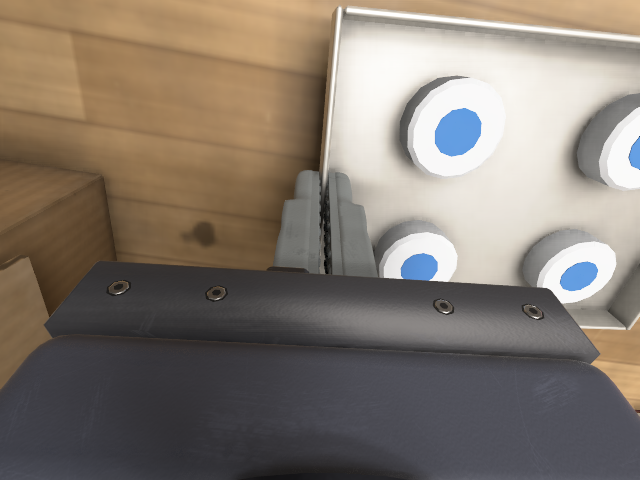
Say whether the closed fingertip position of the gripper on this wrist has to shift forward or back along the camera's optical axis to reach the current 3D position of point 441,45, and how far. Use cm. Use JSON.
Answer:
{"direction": "back", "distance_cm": 2.4}

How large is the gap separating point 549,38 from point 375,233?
111 mm

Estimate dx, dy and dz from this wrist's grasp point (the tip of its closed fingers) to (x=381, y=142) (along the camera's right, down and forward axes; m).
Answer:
(0.028, -0.022, -0.005)

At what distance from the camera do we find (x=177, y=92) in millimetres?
169

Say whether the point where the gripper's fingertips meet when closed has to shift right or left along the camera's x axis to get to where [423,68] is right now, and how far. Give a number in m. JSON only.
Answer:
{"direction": "right", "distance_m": 0.044}

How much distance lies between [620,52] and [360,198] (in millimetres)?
127

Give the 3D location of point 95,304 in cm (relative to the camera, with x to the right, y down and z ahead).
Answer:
(-4.5, 1.3, 6.6)

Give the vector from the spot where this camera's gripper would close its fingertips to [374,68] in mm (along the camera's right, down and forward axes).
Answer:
(22, -49, -21)

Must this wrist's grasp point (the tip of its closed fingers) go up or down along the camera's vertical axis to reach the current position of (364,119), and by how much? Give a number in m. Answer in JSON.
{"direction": "up", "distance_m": 0.031}

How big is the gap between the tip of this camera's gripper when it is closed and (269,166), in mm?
44

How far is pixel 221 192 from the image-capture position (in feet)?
0.645

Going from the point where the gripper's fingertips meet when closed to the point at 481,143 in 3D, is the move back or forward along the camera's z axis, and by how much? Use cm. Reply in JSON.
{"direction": "back", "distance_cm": 2.1}

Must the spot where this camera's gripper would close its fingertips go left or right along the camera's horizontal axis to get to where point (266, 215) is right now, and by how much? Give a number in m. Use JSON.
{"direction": "left", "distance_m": 0.034}

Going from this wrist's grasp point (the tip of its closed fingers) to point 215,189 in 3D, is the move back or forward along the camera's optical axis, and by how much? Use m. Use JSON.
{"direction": "forward", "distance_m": 0.034}

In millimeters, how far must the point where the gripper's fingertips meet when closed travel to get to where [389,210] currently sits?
39

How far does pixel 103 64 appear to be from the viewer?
6.42 inches

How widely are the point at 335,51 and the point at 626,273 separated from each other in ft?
0.721

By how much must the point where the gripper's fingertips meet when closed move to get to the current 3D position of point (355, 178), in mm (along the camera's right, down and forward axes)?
(17, -6, 4)

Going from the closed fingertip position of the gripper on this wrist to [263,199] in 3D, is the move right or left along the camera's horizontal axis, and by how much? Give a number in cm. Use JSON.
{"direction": "left", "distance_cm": 3.5}

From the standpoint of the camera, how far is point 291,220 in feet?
0.391
